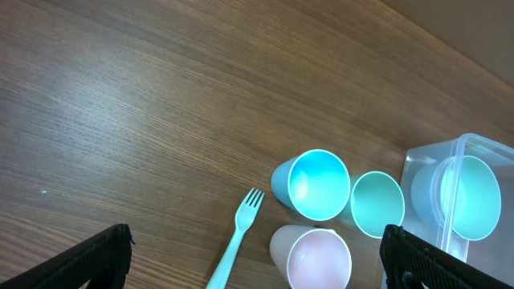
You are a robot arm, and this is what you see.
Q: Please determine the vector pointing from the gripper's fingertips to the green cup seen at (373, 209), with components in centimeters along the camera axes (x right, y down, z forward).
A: 15.1, 5.0, 23.9
